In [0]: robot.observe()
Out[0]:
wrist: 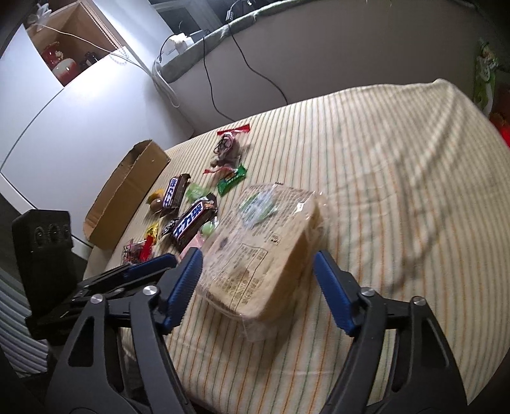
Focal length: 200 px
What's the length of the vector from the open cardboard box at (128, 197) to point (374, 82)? 743 millimeters
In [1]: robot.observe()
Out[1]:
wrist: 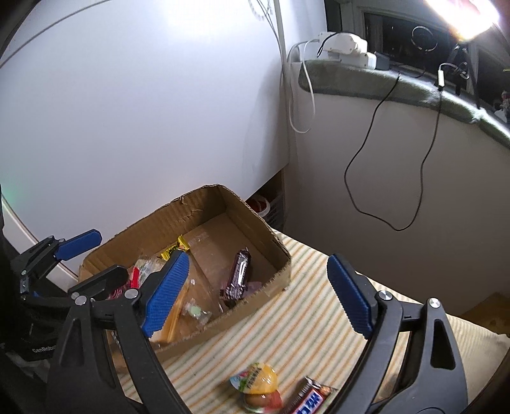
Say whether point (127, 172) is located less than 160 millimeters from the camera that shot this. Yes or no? no
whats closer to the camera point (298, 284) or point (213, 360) point (213, 360)
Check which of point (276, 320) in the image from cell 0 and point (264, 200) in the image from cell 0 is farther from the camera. point (264, 200) in the image from cell 0
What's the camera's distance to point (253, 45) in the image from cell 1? 321 millimeters
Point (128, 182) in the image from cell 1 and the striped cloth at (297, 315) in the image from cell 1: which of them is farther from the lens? point (128, 182) in the image from cell 1
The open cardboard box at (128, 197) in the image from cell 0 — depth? 337 millimeters
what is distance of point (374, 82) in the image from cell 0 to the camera 450 millimeters
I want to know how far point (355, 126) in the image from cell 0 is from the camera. 215 millimeters
